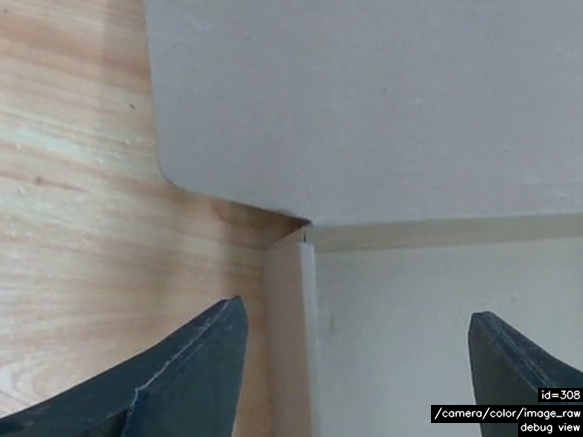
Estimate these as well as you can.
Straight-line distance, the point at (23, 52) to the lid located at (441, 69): 7.5 inches.
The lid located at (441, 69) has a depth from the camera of 11.7 inches.
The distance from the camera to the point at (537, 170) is 11.2 inches.
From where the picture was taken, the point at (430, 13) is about 12.4 inches away.
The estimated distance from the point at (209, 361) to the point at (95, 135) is 7.2 inches.
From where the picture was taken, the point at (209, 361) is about 4.5 inches away.
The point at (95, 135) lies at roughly 10.8 inches from the camera.
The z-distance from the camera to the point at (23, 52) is 10.6 inches.
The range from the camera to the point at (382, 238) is 11.0 inches.
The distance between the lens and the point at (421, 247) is 12.4 inches.
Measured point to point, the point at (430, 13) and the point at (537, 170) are 4.0 inches apart.
